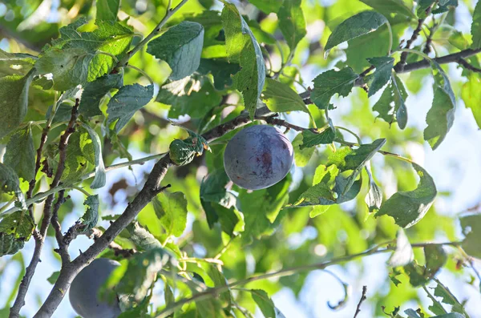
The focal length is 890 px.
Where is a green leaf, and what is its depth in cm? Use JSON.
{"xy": [440, 108], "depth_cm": 53.7}
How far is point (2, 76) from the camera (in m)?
0.47
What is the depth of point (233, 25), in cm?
48.8
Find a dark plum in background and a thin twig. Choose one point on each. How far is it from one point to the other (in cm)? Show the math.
Dark plum in background: at (258, 157), depth ≈ 51.1 cm
Thin twig: at (411, 41), depth ≈ 57.0 cm
Gap in the image plane ≈ 12.4 cm
Depth gap = 57.0 - 51.1 = 5.9 cm
Straight-line distance = √(gap in the image plane² + depth gap²) = √(12.4² + 5.9²) = 13.7 cm
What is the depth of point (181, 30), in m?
0.50
